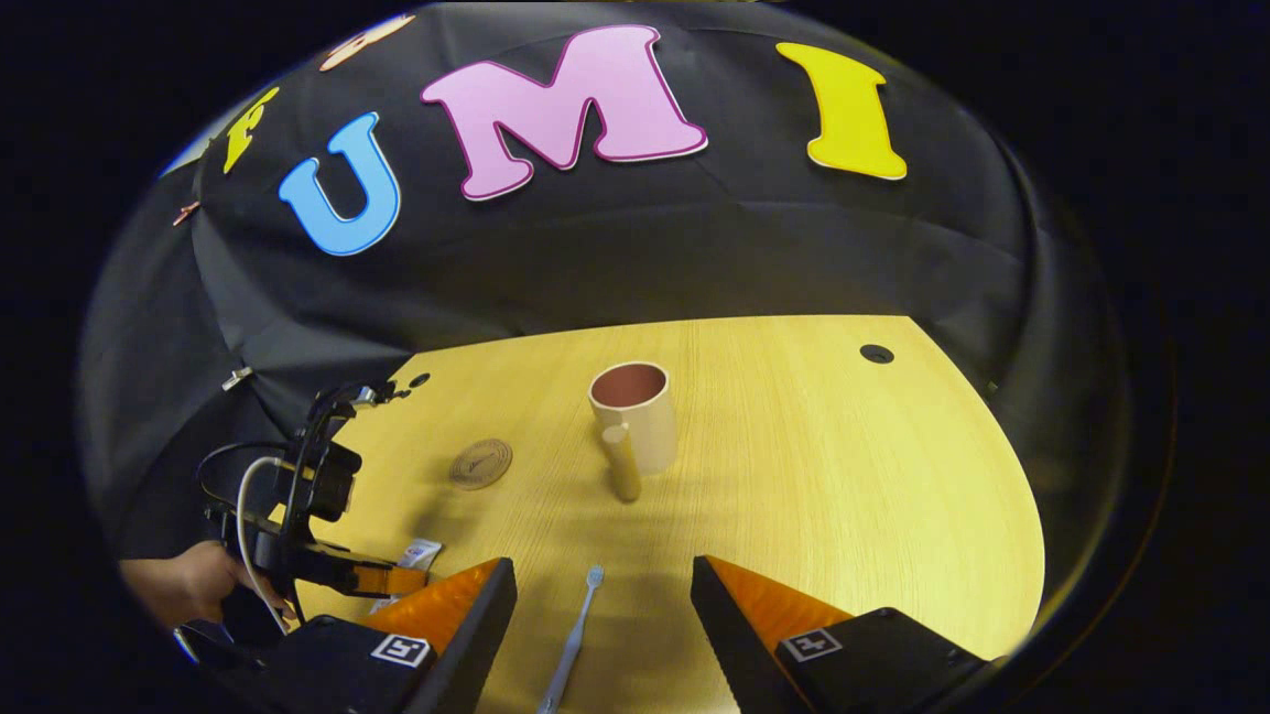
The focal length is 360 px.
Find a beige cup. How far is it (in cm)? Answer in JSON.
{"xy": [627, 392], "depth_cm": 36.4}
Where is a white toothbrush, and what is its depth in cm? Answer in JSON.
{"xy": [598, 571], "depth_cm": 27.6}
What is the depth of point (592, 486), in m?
0.362
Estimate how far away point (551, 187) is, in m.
0.415
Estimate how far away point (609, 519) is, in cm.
32.1
